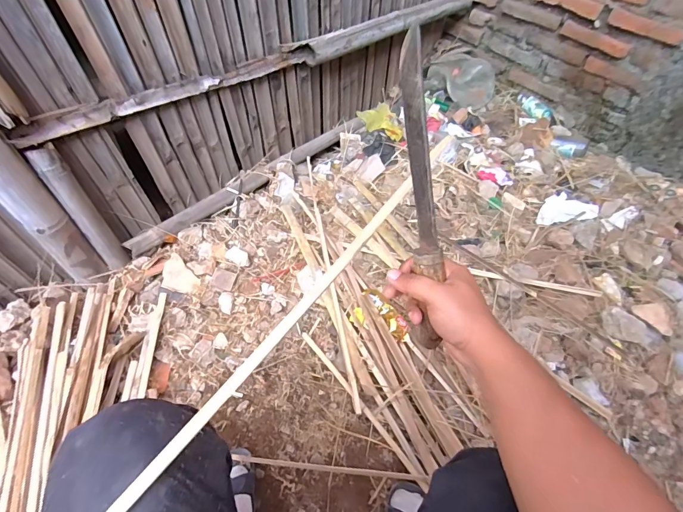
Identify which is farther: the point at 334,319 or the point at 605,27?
the point at 605,27

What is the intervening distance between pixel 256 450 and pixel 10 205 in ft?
2.17

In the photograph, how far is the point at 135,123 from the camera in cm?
81.9

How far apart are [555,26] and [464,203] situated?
722mm

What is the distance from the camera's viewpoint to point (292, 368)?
852 mm

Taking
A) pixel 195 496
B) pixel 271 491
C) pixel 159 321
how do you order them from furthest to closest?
1. pixel 159 321
2. pixel 271 491
3. pixel 195 496

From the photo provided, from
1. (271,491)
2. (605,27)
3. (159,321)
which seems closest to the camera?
(271,491)

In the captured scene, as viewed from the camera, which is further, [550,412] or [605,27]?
[605,27]

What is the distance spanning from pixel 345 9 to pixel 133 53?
0.59 meters

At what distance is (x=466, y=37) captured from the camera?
1477mm

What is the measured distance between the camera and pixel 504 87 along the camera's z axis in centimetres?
146.4

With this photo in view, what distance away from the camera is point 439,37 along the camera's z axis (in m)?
1.47

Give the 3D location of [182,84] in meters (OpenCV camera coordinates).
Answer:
(-0.352, -0.379, 0.827)

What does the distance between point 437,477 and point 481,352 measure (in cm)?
16.9

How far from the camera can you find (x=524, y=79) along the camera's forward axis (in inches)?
55.05

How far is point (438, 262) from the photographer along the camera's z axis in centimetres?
38.9

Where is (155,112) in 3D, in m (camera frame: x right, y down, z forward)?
(-0.413, -0.320, 0.834)

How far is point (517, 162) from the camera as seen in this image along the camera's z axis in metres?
1.25

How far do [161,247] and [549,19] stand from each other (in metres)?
1.43

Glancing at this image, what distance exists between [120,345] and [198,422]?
53.8cm

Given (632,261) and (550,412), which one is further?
(632,261)

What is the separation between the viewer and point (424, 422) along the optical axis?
2.517ft

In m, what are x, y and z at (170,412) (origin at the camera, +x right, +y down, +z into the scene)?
(-0.189, 0.174, 0.414)
